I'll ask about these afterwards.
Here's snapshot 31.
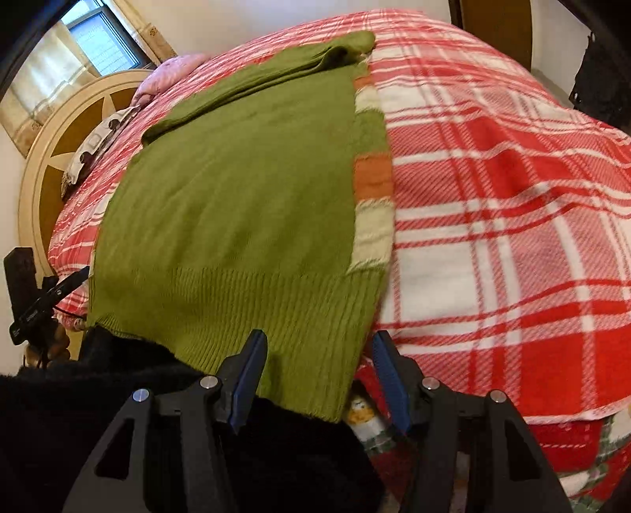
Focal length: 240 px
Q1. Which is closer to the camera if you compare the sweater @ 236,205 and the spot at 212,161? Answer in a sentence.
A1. In the comparison between the sweater @ 236,205 and the spot at 212,161, the closer to the camera is the sweater @ 236,205.

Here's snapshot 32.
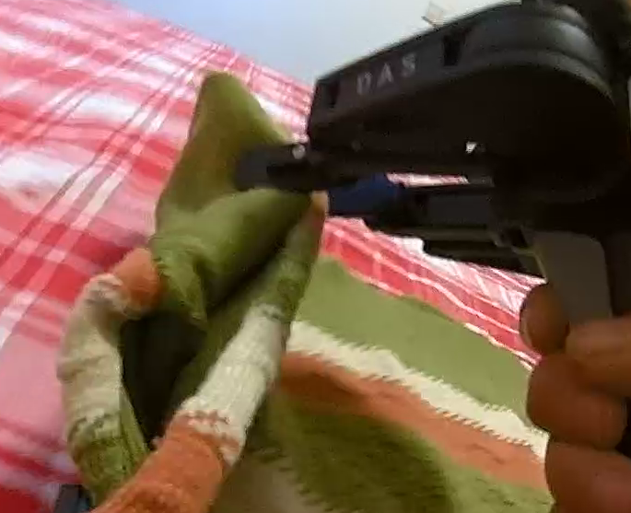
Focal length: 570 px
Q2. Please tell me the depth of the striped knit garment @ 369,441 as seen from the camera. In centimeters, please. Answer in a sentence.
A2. Seen from the camera, the striped knit garment @ 369,441 lies at a depth of 22.5 cm.

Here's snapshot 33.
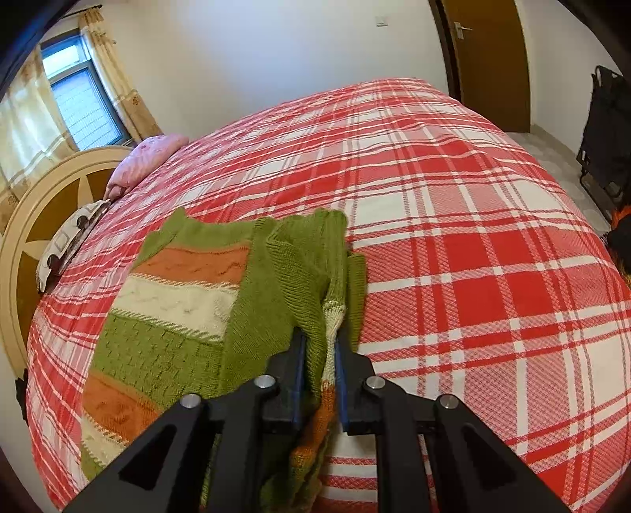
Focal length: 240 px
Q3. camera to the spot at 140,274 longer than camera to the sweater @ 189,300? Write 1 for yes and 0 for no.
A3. 1

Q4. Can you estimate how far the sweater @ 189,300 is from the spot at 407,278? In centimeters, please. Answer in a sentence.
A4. The vector from the spot at 407,278 to the sweater @ 189,300 has a length of 14.3 cm.

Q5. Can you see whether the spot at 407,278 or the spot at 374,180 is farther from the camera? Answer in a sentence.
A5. From the camera's viewpoint, the farther of the spot at 407,278 and the spot at 374,180 is the spot at 374,180.

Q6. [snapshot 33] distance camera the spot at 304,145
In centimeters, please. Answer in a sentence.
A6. In camera coordinates, the spot at 304,145 has a depth of 37.9 cm.

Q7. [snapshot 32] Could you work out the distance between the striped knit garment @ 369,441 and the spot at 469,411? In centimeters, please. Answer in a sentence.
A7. The striped knit garment @ 369,441 and the spot at 469,411 are 10.1 cm apart.

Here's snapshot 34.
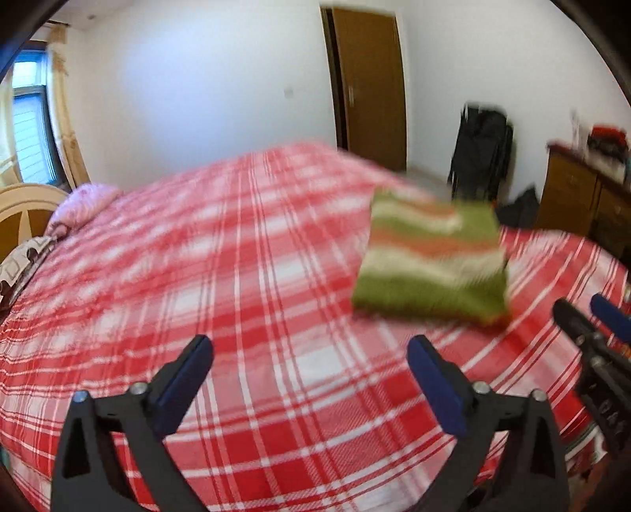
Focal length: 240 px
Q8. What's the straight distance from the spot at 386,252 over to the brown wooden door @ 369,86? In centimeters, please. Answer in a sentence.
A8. As the crow flies, the spot at 386,252 to the brown wooden door @ 369,86 is 248.5 cm.

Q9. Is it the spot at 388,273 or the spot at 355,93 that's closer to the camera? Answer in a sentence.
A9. Comparing the spot at 388,273 with the spot at 355,93, the nearer to the camera is the spot at 388,273.

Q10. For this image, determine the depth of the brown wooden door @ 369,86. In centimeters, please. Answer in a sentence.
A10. Measured from the camera, the brown wooden door @ 369,86 is 188.4 cm away.

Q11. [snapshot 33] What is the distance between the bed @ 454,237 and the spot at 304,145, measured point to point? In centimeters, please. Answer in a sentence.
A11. A string stretched from the bed @ 454,237 to the spot at 304,145 would measure 32.0 cm.

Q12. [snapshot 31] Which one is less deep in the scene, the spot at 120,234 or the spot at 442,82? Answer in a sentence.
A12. Between the spot at 442,82 and the spot at 120,234, the nearer to the camera turns out to be the spot at 442,82.

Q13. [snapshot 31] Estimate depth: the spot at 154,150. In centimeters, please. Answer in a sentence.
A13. The depth of the spot at 154,150 is 28.9 cm.

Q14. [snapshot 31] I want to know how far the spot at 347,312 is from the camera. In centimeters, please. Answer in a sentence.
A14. The spot at 347,312 appears at a camera distance of 11.5 cm.

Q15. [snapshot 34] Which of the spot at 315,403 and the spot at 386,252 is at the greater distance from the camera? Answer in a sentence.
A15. Comparing the spot at 315,403 with the spot at 386,252, the object at greater depth is the spot at 386,252.

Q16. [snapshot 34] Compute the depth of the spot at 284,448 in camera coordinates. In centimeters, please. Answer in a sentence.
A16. The spot at 284,448 has a depth from the camera of 16.5 cm.

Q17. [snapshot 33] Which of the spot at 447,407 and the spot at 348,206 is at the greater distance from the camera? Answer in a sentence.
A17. Comparing the spot at 348,206 and the spot at 447,407, the more distant object is the spot at 348,206.

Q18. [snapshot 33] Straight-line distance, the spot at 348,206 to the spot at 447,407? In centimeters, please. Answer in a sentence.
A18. The distance of the spot at 348,206 from the spot at 447,407 is about 19.0 cm.

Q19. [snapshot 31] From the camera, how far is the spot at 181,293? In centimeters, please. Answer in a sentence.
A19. Relative to the camera, the spot at 181,293 sits at a depth of 16.6 cm.

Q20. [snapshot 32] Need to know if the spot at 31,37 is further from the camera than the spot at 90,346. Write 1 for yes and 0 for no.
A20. 1

